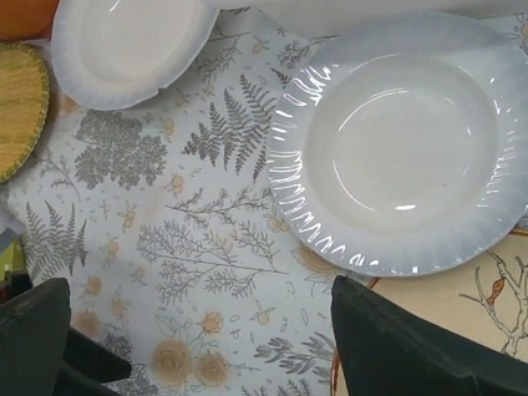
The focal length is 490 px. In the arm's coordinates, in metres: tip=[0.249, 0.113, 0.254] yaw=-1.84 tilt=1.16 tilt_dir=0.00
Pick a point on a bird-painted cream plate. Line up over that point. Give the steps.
Bird-painted cream plate: pixel (526, 299)
Where the gripper would land: (373, 312)
Error right in the image ≈ 0.094 m
Error up in the image ≈ 0.005 m
Image right, in the arm's axes = (cos(yaw), sin(yaw)) = (cos(-1.84), sin(-1.84)) = (-0.266, -0.964)
Image up, in the arm's axes = (-sin(yaw), cos(yaw)) = (0.964, -0.266)
Move = error right × image right + error up × image up = 0.094 × (-0.266, -0.964) + 0.005 × (0.964, -0.266) = (-0.020, -0.092) m
Target = tip + move = (0.249, 0.113) + (-0.020, -0.092) = (0.229, 0.021) m
Distance to move = √((-0.020)² + (-0.092)²) = 0.094 m
Lined up before the move (within 0.02 m)? 0.094 ≥ 0.02, so no
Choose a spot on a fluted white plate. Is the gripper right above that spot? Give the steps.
Fluted white plate: pixel (410, 135)
Where the gripper would land: (373, 312)
Error right in the image ≈ 0.037 m
Error up in the image ≈ 0.123 m
Image right, in the arm's axes = (cos(yaw), sin(yaw)) = (cos(-1.84), sin(-1.84)) = (-0.266, -0.964)
Image up, in the arm's axes = (-sin(yaw), cos(yaw)) = (0.964, -0.266)
Move = error right × image right + error up × image up = 0.037 × (-0.266, -0.964) + 0.123 × (0.964, -0.266) = (0.109, -0.068) m
Target = tip + move = (0.249, 0.113) + (0.109, -0.068) = (0.358, 0.045) m
Distance to move = √(0.109² + (-0.068)²) = 0.128 m
Lined up (within 0.02 m)? 0.128 ≥ 0.02, so no
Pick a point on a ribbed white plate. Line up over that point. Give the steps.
Ribbed white plate: pixel (131, 26)
Where the gripper would land: (373, 312)
Error right in the image ≈ -0.217 m
Error up in the image ≈ 0.291 m
Image right, in the arm's axes = (cos(yaw), sin(yaw)) = (cos(-1.84), sin(-1.84)) = (-0.266, -0.964)
Image up, in the arm's axes = (-sin(yaw), cos(yaw)) = (0.964, -0.266)
Move = error right × image right + error up × image up = -0.217 × (-0.266, -0.964) + 0.291 × (0.964, -0.266) = (0.338, 0.132) m
Target = tip + move = (0.249, 0.113) + (0.338, 0.132) = (0.587, 0.245) m
Distance to move = √(0.338² + 0.132²) = 0.363 m
Lined up before the move (within 0.02 m)? 0.363 ≥ 0.02, so no
